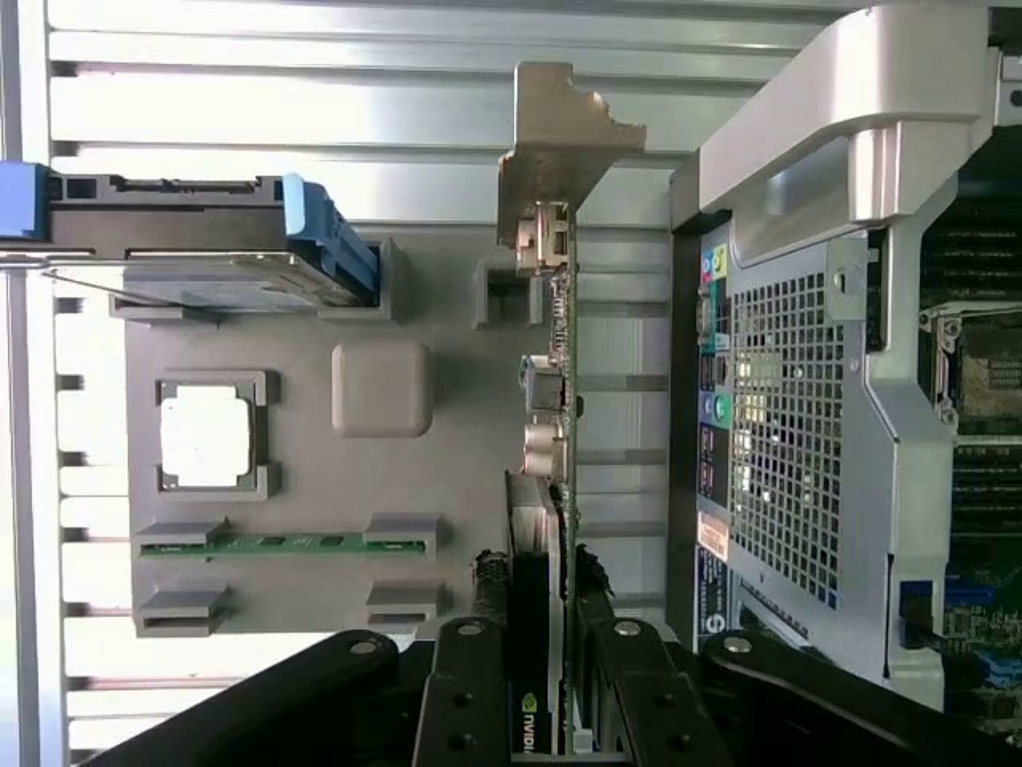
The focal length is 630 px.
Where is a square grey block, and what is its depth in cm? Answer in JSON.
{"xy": [380, 376], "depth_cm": 18.7}
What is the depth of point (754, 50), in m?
0.33
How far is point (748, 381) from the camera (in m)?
0.27
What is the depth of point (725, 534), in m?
0.29
